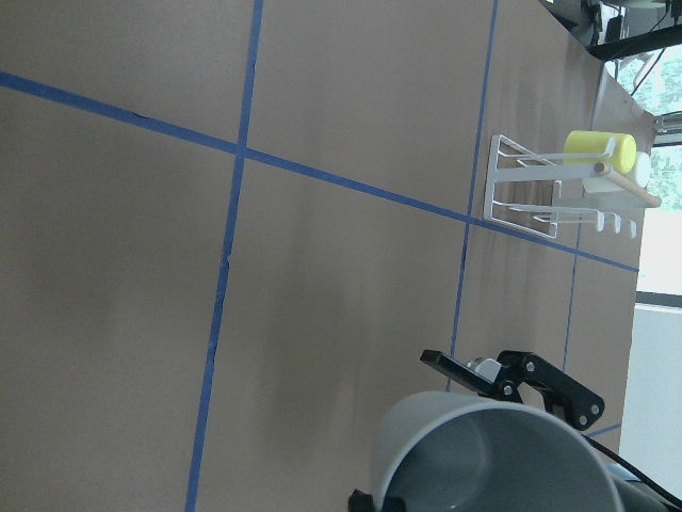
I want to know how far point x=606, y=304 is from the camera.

In camera coordinates, point x=606, y=304 has a depth of 114 cm.

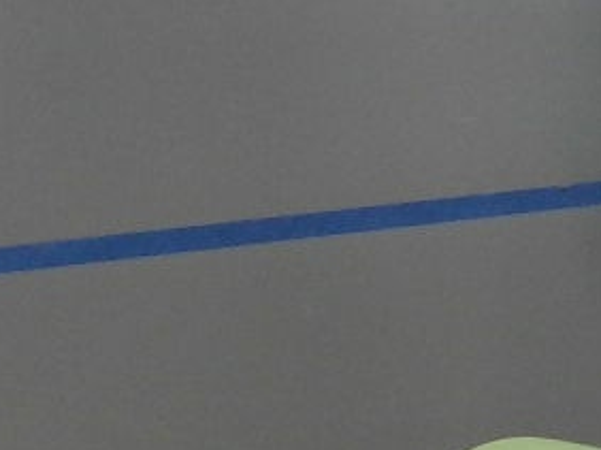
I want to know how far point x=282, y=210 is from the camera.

In camera coordinates, point x=282, y=210 has a depth of 41 cm.

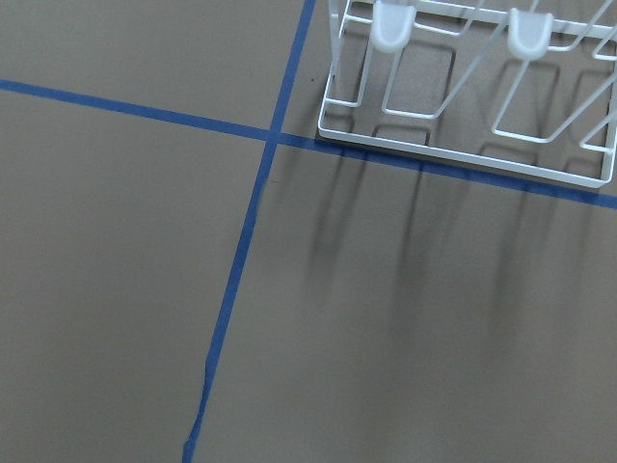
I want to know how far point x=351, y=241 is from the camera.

In camera coordinates, point x=351, y=241 has a depth of 36 cm.

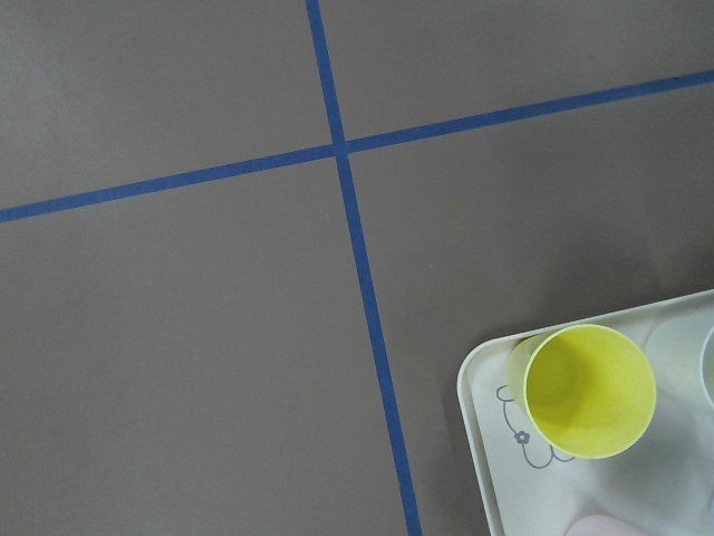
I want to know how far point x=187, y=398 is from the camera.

In camera coordinates, point x=187, y=398 has a depth of 39 cm.

